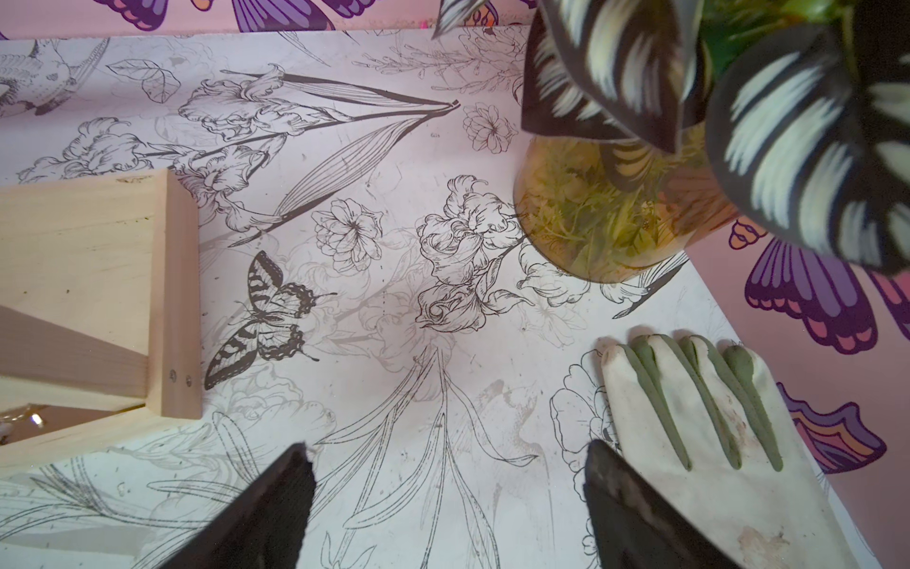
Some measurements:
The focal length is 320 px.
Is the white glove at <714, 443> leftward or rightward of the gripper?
Right.
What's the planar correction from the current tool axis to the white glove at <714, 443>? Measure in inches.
7.2in to the right and 4.1in down.
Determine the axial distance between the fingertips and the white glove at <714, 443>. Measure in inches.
Approximately 3.5in.
